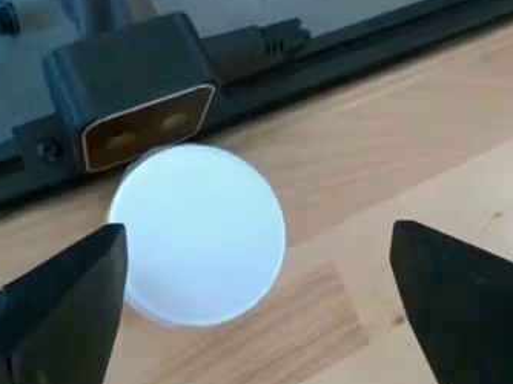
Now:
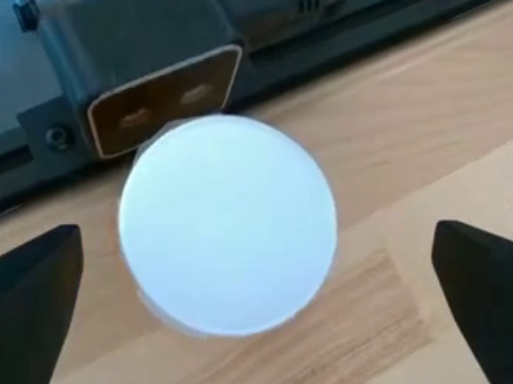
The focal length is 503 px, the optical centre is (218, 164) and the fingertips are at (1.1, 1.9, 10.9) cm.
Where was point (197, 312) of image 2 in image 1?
[170, 305]
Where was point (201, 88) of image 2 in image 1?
[179, 116]
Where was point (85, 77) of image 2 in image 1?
[81, 105]
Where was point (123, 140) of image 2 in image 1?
[108, 157]
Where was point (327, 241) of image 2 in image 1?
[277, 251]
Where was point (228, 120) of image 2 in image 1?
[200, 149]
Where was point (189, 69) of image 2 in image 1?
[170, 102]
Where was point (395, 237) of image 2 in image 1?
[340, 253]
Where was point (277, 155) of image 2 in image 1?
[239, 180]
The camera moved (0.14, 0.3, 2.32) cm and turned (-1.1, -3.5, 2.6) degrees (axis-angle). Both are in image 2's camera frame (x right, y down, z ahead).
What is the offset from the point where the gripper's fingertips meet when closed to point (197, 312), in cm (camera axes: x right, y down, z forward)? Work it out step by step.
Same point in image 1: (170, 305)
Lens distortion: small
With the camera's turn undone = (170, 305) rotated by (1.1, 3.5, -2.6) degrees = (207, 295)
Shift in y = 295 − 312 = -17 px
Pixels from centre = 295 − 164 = 131 px
Depth = (focal length × move down − pixels from centre × move ahead) ÷ shift = (503 × 0.3 − 131 × 2.32) ÷ (-17) = (150.9 − 303.92) ÷ (-17) = -153.02 ÷ (-17) = 9.0 cm
Right of the camera = (x − centre x) × depth ÷ focal length = (197 − 218) × 9.0 ÷ 503 = -0.4 cm
Down from the camera = (y − centre y) × depth ÷ focal length = (312 − 164) × 9.0 ÷ 503 = 2.6 cm
From the fingertips = (right, down, depth) − fingertips = (-0.4, 2.6, 9.0) − (1.1, 1.9, 10.9) = (-1.5, 0.7, -1.9) cm
Between the fingers? yes
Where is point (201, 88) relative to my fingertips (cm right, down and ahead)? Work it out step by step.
Same point in image 1: (179, 116)
Lens distortion: small
With the camera's turn undone = (179, 116) rotated by (1.1, 3.5, -2.6) degrees = (207, 108)
Shift in y = 108 − 88 = 20 px
Pixels from centre = 108 − 164 = -56 px
Depth = (focal length × move down − pixels from centre × move ahead) ÷ shift = (503 × 0.3 − (-56) × 2.32) ÷ 20 = (150.9 − (-129.92)) ÷ 20 = 280.82 ÷ 20 = 14.0 cm
Right of the camera = (x − centre x) × depth ÷ focal length = (201 − 218) × 14.0 ÷ 503 = -0.5 cm
Down from the camera = (y − centre y) × depth ÷ focal length = (88 − 164) × 14.0 ÷ 503 = -2.1 cm
From the fingertips = (right, down, depth) − fingertips = (-0.5, -2.1, 14.0) − (1.1, 1.9, 10.9) = (-1.6, -4.0, 3.1) cm
Between the fingers? no
